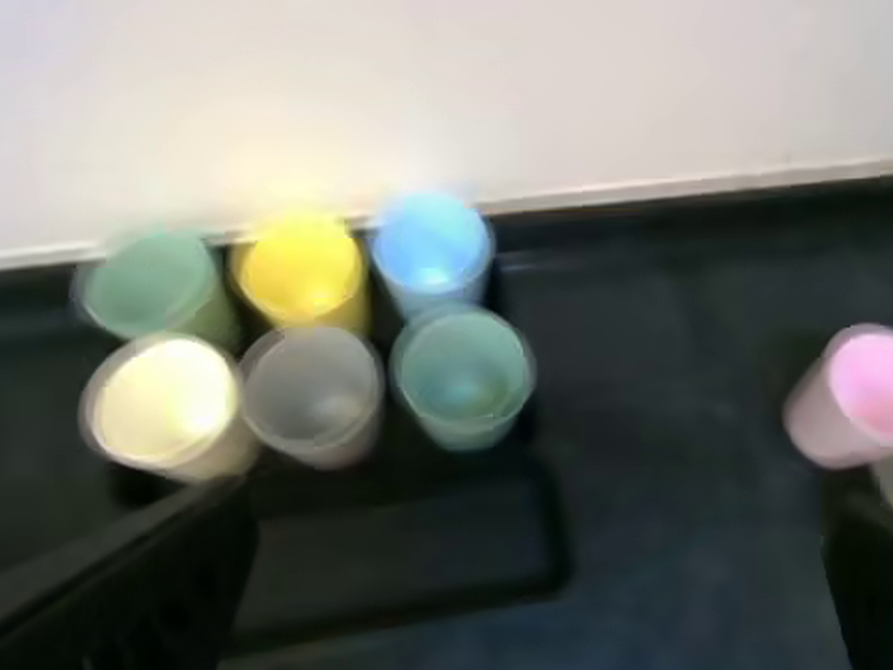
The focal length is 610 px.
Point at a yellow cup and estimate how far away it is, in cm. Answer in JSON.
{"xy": [302, 263], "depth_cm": 40.6}
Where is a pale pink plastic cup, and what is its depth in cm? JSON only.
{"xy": [871, 402], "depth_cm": 41.2}
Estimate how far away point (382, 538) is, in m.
0.387
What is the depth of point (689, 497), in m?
0.417
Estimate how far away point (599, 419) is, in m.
0.441
